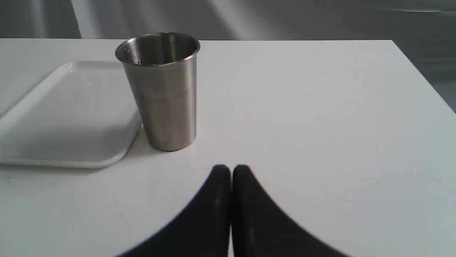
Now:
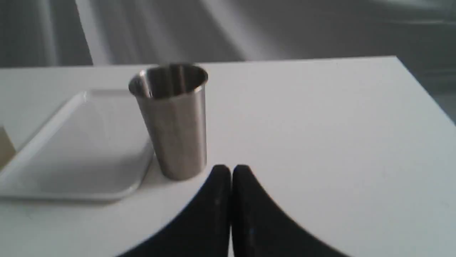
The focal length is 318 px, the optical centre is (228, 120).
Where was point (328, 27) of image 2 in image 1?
[324, 12]
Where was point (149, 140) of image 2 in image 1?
[136, 111]
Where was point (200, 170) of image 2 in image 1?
[189, 143]
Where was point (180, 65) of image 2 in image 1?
[171, 34]
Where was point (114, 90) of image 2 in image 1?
[101, 62]
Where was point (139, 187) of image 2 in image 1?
[124, 156]
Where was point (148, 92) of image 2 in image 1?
[136, 59]
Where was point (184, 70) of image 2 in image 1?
[175, 39]
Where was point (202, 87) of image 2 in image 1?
[193, 55]
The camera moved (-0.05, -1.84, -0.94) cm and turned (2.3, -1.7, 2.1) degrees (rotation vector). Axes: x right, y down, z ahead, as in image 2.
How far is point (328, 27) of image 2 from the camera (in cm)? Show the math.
In image 1: (324, 12)
Lens distortion: small
Without the rotation = (324, 12) rotated by (-2.3, 1.7, -2.1) degrees = (329, 22)
Parallax in y = 22 - 27 = -5 px, too small to triangulate
Depth: about 113.4 cm
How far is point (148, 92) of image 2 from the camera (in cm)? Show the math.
In image 1: (136, 59)
Lens distortion: small
Without the rotation = (136, 59) rotated by (-2.3, 1.7, -2.1) degrees = (145, 76)
Parallax in y = 76 - 92 = -16 px
Pixels from centre = 76 - 120 = -44 px
Depth = (focal length * move down - pixels from centre * move ahead) / parallax = (318 * (-1.84) - (-44) * (-0.94)) / (-16) = (-585.12 - 41.36) / (-16) = -626.48 / (-16) = 39.2 cm
